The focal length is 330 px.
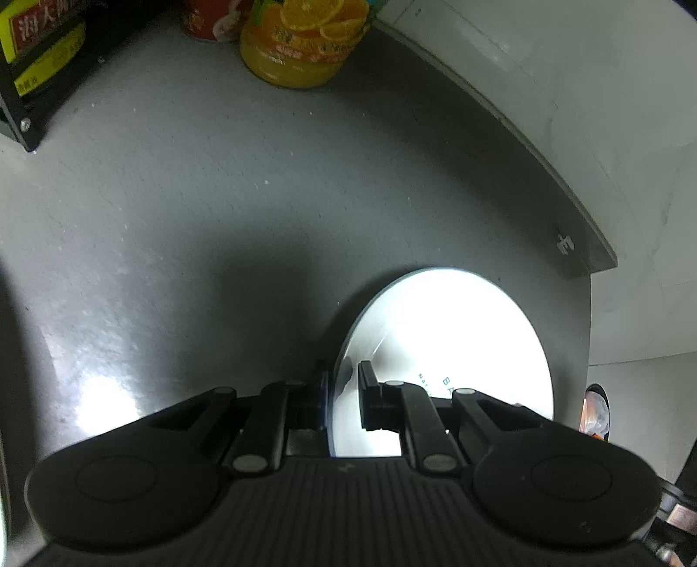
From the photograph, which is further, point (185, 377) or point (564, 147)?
point (564, 147)

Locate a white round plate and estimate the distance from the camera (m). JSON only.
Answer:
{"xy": [453, 344], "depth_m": 0.195}

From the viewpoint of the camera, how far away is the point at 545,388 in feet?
0.661

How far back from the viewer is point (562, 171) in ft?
0.852

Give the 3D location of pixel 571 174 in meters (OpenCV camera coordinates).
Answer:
(0.206, -0.109, 0.258)

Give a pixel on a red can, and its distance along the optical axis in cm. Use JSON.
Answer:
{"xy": [209, 22], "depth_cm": 15.2}

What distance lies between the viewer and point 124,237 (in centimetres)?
13.4

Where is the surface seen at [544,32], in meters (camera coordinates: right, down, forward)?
(0.131, -0.179, 0.152)

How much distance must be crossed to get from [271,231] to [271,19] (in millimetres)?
126

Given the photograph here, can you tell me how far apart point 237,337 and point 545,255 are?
1.053ft

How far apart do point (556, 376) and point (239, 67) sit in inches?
15.84

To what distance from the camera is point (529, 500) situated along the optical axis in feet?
0.146

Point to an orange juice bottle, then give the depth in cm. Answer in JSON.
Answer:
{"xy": [304, 39], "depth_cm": 15.2}

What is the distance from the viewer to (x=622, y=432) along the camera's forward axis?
56.2cm

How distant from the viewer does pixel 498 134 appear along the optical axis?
0.792ft

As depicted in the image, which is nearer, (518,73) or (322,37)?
(322,37)

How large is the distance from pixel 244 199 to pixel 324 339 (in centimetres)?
8.9

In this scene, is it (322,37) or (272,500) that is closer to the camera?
(272,500)

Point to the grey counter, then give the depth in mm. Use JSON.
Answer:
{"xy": [217, 196], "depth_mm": 163}

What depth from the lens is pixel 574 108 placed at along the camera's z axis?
0.198 meters

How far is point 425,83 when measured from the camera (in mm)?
220
